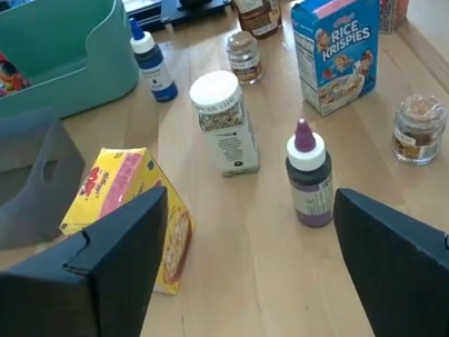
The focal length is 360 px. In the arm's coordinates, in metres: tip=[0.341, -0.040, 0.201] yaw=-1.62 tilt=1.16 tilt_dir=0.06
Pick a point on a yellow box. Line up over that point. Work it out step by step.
Yellow box: at (126, 174)
Going straight down, the gripper lands: below the image
Error right in the image ≈ -0.100 m
Error up in the image ≈ 0.103 m
Image right, in the arm's axes = (cos(yaw), sin(yaw)) = (cos(-1.62), sin(-1.62)) = (-0.049, -0.999)
Image up, in the arm's axes = (-sin(yaw), cos(yaw)) = (0.999, -0.049)
Move = error right × image right + error up × image up = -0.100 × (-0.049, -0.999) + 0.103 × (0.999, -0.049) = (0.108, 0.095) m
Goal = tip + move = (0.341, -0.040) + (0.108, 0.095) = (0.449, 0.055) m
Distance to move = √(0.108² + 0.095²) = 0.144 m
Lined up to begin with (within 0.02 m)? 0.144 ≥ 0.02, so no
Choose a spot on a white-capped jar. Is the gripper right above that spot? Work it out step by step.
White-capped jar: at (215, 92)
Going straight down, the gripper lands: below the image
Error right in the image ≈ -0.038 m
Error up in the image ≈ 0.192 m
Image right, in the arm's axes = (cos(yaw), sin(yaw)) = (cos(-1.62), sin(-1.62)) = (-0.049, -0.999)
Image up, in the arm's axes = (-sin(yaw), cos(yaw)) = (0.999, -0.049)
Move = error right × image right + error up × image up = -0.038 × (-0.049, -0.999) + 0.192 × (0.999, -0.049) = (0.194, 0.029) m
Goal = tip + move = (0.341, -0.040) + (0.194, 0.029) = (0.535, -0.011) m
Distance to move = √(0.194² + 0.029²) = 0.196 m
Lined up (within 0.02 m)? 0.196 ≥ 0.02, so no
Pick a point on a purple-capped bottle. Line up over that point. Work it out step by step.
Purple-capped bottle: at (308, 162)
Going straight down, the gripper lands: below the image
Error right in the image ≈ 0.028 m
Error up in the image ≈ 0.112 m
Image right, in the arm's axes = (cos(yaw), sin(yaw)) = (cos(-1.62), sin(-1.62)) = (-0.049, -0.999)
Image up, in the arm's axes = (-sin(yaw), cos(yaw)) = (0.999, -0.049)
Move = error right × image right + error up × image up = 0.028 × (-0.049, -0.999) + 0.112 × (0.999, -0.049) = (0.111, -0.033) m
Goal = tip + move = (0.341, -0.040) + (0.111, -0.033) = (0.452, -0.073) m
Distance to move = √(0.111² + (-0.033)²) = 0.116 m
Lined up to begin with (within 0.02 m)? 0.116 ≥ 0.02, so no
